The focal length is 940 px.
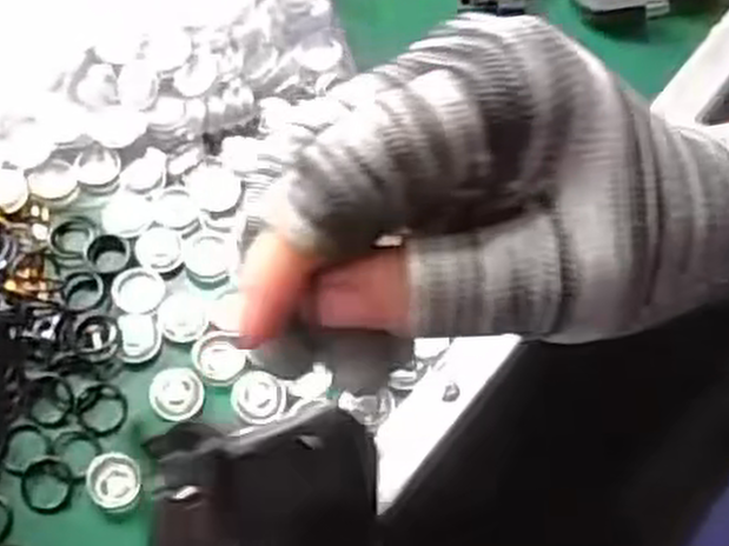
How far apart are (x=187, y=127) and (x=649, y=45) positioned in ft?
0.64

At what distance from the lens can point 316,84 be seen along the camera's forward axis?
38.3cm

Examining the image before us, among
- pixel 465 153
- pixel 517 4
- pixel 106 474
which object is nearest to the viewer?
pixel 465 153

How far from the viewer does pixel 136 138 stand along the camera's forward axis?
1.175 ft

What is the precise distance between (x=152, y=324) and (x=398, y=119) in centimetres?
17.1

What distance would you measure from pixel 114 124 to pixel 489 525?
0.757 ft

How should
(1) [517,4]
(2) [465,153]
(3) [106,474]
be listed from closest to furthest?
(2) [465,153], (3) [106,474], (1) [517,4]

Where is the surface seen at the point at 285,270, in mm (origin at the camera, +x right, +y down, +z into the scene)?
(-16, -1, 189)

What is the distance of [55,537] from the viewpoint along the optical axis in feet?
0.97

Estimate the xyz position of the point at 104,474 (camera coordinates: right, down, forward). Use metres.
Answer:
(-0.086, 0.067, 0.305)

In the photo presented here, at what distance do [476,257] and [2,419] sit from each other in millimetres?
192

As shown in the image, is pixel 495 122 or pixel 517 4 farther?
pixel 517 4

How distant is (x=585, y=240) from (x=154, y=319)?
18.1 centimetres

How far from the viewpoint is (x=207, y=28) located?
14.58 inches

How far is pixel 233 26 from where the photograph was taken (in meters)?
0.38

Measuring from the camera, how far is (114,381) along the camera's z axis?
0.32 metres

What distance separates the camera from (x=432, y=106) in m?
0.19

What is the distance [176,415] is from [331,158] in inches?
6.28

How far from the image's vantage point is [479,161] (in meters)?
0.19

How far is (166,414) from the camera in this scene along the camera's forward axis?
31.7 centimetres

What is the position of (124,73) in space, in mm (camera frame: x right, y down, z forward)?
(-96, -80, 365)
